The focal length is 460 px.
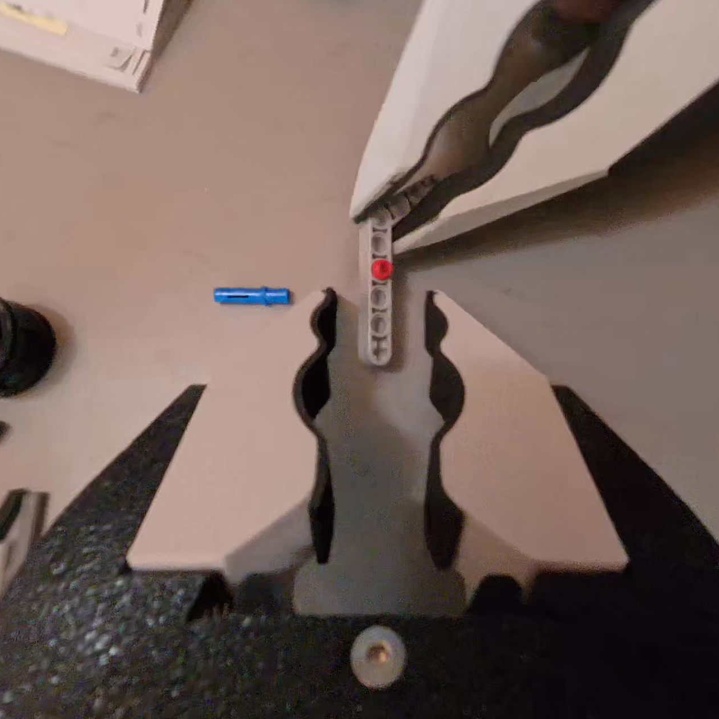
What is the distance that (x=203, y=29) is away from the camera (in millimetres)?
171

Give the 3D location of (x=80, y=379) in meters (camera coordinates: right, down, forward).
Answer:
(-0.089, 0.006, 0.151)

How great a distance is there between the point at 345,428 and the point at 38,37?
0.18 m

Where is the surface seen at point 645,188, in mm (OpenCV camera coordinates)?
(108, -65, 164)

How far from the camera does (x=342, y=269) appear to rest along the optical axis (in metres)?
0.16

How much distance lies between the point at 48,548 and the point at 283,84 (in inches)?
6.47

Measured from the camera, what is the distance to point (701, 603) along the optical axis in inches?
2.27

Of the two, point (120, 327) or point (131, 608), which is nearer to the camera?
point (131, 608)

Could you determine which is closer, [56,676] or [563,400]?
[56,676]

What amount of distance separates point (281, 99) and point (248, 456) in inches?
5.61

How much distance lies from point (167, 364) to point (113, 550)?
0.09m

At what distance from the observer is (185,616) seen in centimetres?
5.9

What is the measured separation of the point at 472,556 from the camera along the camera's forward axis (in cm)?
7.0

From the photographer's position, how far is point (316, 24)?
6.76 inches

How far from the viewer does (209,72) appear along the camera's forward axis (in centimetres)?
16.8

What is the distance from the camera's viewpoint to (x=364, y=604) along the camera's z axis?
14.2cm
